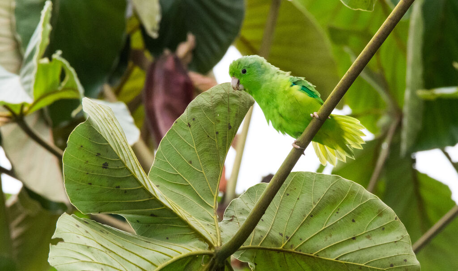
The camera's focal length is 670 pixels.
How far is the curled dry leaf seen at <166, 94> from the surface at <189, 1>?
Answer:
16.0cm.
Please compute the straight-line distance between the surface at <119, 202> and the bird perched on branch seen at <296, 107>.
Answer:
15.7cm.
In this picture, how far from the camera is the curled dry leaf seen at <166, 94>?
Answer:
75.1cm.
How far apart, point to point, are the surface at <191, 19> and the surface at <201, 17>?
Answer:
1.4cm.
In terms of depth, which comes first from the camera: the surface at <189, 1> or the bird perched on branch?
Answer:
The bird perched on branch.
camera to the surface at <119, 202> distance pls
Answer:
45.3cm.
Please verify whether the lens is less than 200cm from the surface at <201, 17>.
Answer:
Yes.
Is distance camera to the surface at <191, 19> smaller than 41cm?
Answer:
No.
